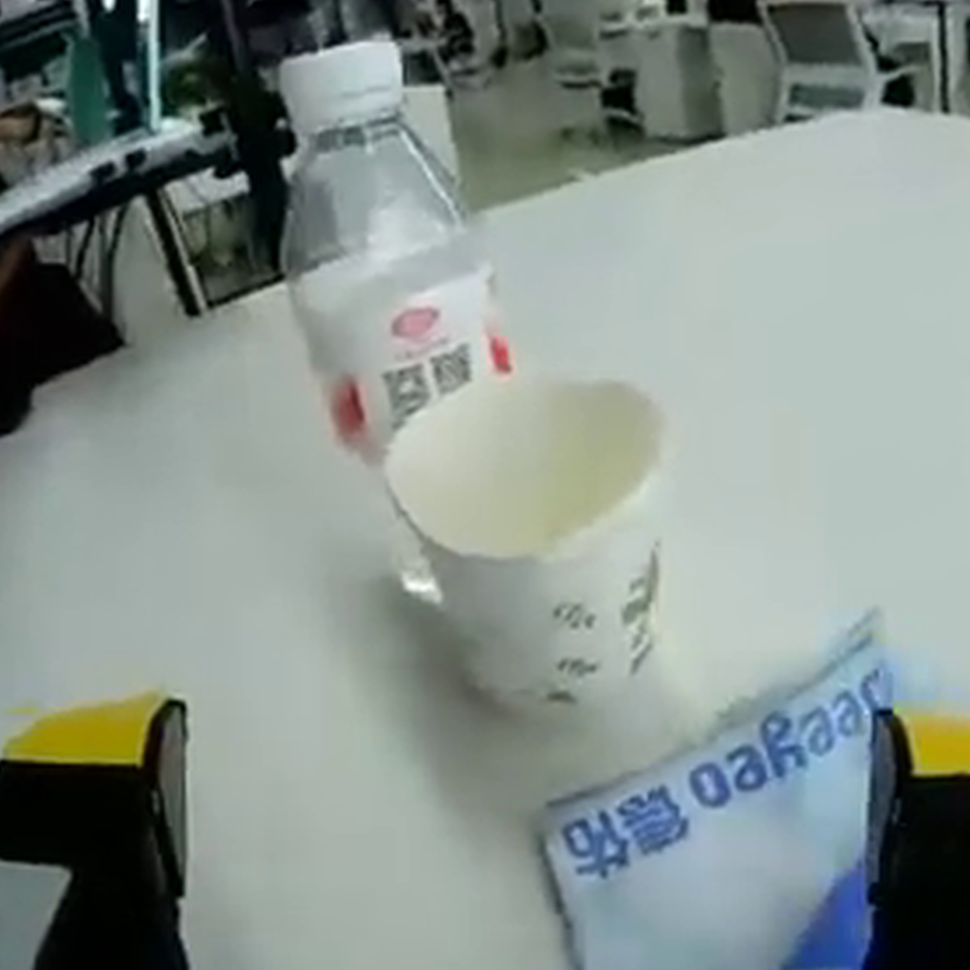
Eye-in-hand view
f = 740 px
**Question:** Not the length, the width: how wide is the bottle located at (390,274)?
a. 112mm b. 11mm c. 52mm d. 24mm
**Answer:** c. 52mm

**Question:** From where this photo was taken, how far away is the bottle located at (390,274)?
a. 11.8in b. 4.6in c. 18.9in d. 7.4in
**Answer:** d. 7.4in

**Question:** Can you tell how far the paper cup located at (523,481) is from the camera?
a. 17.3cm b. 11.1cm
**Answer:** a. 17.3cm

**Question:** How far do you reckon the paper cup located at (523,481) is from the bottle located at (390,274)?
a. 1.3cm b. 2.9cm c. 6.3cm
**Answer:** c. 6.3cm

